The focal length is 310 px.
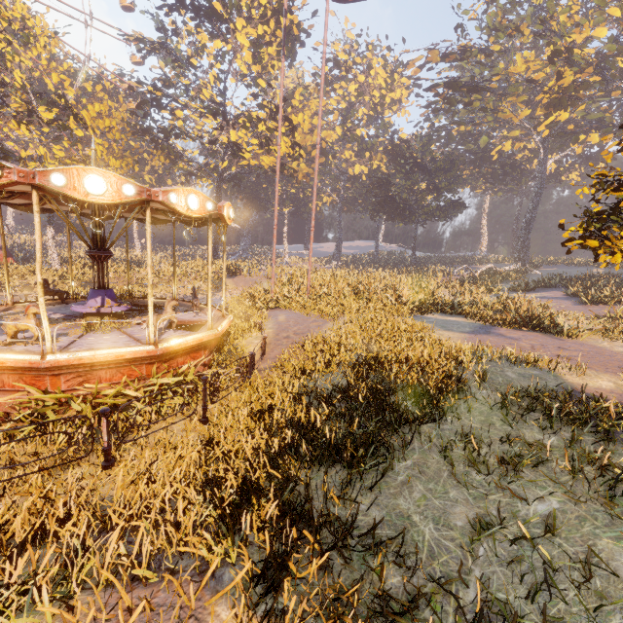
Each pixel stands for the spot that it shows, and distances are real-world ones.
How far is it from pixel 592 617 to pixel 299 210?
241 ft

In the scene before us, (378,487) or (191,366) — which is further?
(191,366)

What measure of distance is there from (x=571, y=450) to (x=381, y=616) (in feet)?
12.6

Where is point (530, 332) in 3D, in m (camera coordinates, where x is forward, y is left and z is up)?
(12.58, -8.82, -0.85)

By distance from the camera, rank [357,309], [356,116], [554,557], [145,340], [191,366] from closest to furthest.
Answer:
[554,557]
[145,340]
[191,366]
[357,309]
[356,116]

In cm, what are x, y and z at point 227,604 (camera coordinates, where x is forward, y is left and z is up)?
(291, 79, -274)

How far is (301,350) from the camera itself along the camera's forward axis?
10.7m

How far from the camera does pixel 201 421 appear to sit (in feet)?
23.1

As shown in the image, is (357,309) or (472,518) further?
(357,309)

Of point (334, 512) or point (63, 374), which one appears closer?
point (334, 512)

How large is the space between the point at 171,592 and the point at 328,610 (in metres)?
1.48

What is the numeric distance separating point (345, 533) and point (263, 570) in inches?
35.7

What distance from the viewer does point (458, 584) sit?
11.2 ft

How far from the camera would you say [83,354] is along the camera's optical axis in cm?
662

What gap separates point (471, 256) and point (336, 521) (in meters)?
57.7

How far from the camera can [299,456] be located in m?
5.73

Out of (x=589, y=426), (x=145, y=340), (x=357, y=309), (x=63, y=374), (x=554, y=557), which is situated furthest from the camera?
(x=357, y=309)

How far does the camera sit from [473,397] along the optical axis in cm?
653

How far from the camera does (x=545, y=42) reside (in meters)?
26.2

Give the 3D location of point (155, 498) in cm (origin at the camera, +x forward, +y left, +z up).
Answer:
(518, 260, -312)

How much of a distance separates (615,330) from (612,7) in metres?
27.2

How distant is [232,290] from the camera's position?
2809cm

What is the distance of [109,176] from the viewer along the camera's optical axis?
246 inches
